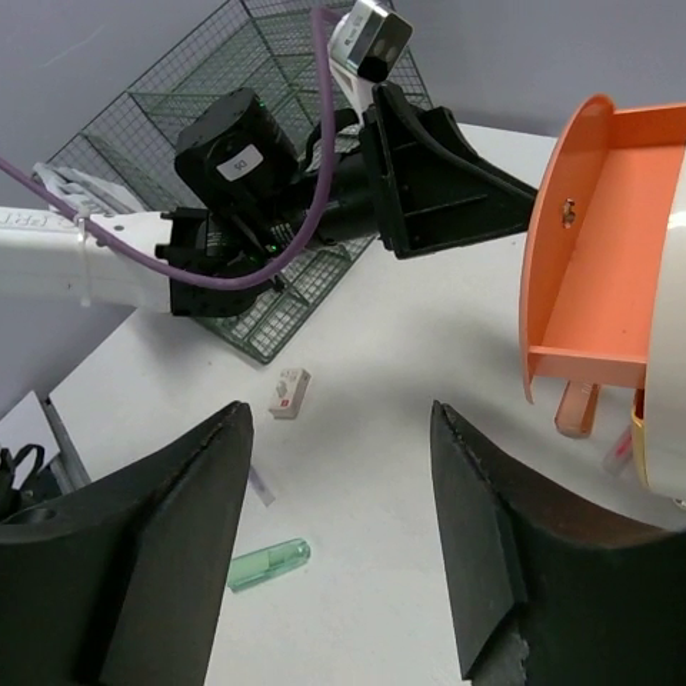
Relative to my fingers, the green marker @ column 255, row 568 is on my left.
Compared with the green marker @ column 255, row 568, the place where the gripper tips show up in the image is higher.
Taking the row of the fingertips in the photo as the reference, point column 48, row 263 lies above it.
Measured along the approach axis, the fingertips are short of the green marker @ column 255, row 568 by 9 cm.
